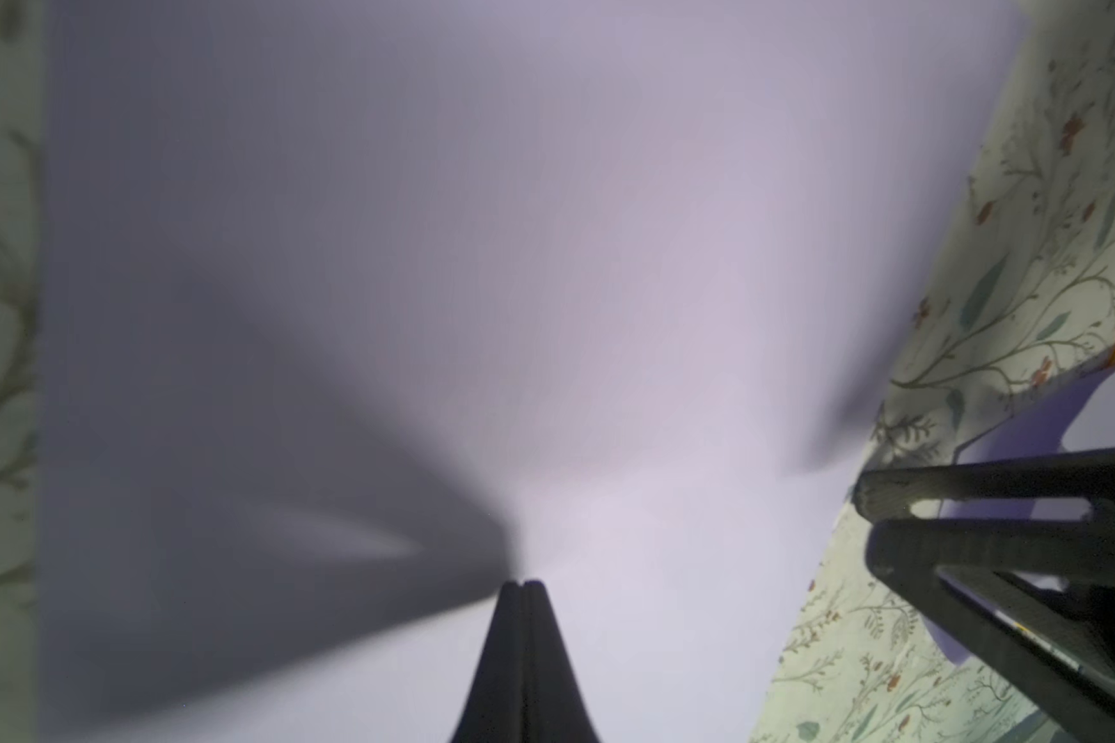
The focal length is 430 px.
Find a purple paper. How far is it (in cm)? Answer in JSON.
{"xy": [504, 242], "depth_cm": 7.6}
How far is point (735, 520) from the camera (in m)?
0.127
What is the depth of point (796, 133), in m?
0.090
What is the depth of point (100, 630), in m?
0.071
